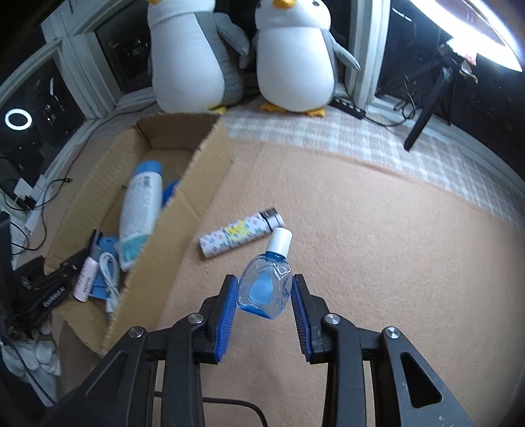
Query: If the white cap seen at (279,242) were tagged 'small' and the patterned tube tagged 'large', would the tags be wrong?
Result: No
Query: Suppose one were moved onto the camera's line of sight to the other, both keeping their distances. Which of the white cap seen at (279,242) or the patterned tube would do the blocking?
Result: The white cap
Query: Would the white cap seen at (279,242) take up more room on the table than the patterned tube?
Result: No
